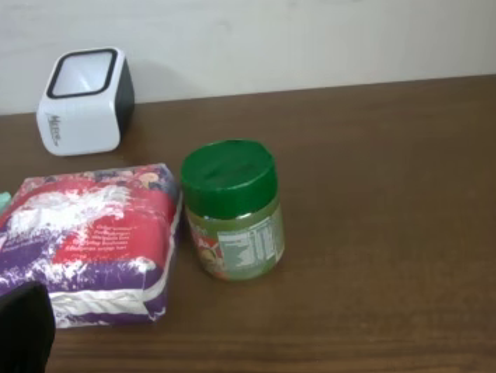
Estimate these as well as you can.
**narrower than 2.9 cm, the green cap? Write 1 for yes and 0 for no.**
0

**Tell me how far into the scene the green cap sits, measured from the camera. (in centimetres) A rough figure will do.**
Approx. 30 cm

